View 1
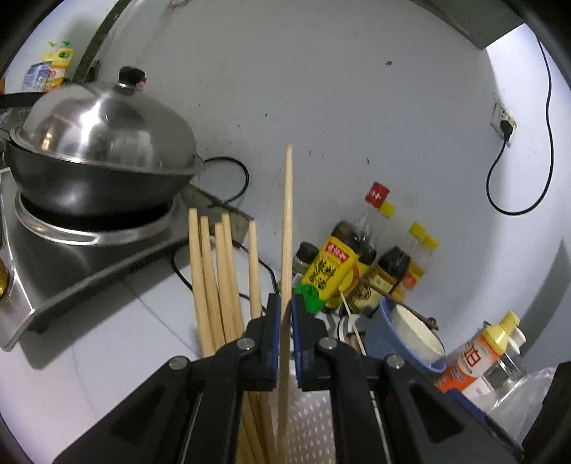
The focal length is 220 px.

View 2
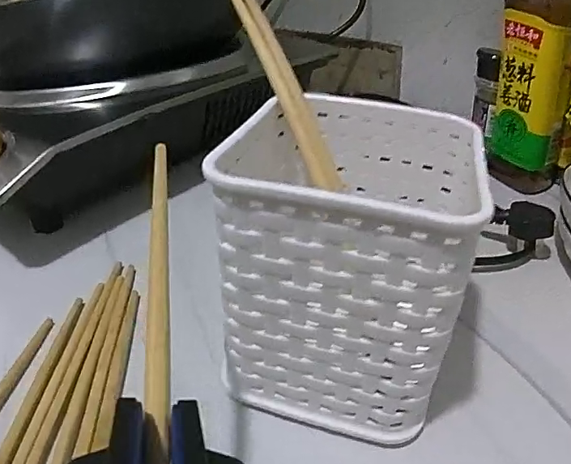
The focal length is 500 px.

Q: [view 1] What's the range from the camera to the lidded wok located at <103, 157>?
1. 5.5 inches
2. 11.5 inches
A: 1
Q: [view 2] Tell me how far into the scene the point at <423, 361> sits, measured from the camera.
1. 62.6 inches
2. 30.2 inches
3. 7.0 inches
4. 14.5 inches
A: 3
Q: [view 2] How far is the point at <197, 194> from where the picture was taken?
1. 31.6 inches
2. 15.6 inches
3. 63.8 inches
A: 2
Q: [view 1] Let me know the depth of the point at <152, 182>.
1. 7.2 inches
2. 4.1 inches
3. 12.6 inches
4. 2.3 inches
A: 1
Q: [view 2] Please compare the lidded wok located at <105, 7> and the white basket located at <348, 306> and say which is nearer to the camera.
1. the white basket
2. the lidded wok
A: 1
